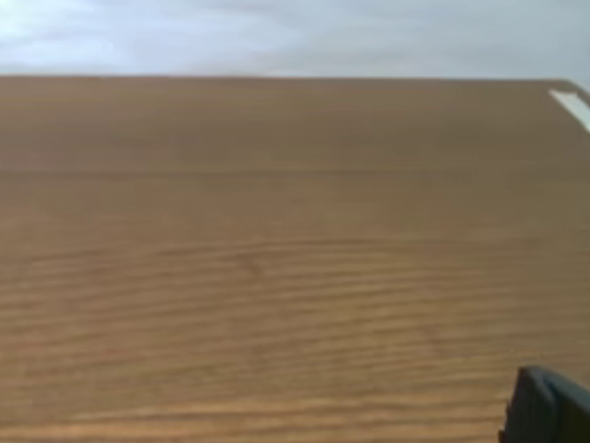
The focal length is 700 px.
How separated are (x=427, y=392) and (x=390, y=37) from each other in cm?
41.3

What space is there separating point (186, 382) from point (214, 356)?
0.022 m

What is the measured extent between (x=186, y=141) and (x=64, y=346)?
23.3cm

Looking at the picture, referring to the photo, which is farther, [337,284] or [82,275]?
[337,284]

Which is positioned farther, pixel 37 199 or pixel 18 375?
pixel 37 199

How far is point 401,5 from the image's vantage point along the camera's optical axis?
663mm

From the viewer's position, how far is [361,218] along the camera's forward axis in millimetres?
480

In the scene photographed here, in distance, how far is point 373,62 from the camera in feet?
2.264

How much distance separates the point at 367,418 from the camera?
33.5 centimetres

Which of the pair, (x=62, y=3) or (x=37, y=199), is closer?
(x=37, y=199)

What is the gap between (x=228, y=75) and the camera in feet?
2.127

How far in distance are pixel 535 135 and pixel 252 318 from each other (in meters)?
0.371

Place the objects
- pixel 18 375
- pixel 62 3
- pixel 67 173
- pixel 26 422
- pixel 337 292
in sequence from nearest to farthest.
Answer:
1. pixel 26 422
2. pixel 18 375
3. pixel 337 292
4. pixel 67 173
5. pixel 62 3

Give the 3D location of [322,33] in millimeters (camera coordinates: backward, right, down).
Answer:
(-654, 23, -174)

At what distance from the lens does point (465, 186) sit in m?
0.543

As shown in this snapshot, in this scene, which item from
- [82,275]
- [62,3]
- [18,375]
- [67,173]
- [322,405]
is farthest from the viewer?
[62,3]

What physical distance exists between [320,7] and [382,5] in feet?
0.194

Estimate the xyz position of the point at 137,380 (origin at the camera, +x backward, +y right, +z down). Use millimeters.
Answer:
(-324, -74, 75)

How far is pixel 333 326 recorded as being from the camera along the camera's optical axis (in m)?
0.383

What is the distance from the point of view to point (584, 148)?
2.076 feet

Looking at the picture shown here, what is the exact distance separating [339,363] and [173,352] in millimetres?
83

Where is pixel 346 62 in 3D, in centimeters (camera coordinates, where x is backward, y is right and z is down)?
(-68.0, 4.6, -15.2)

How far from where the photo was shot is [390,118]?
0.621 metres
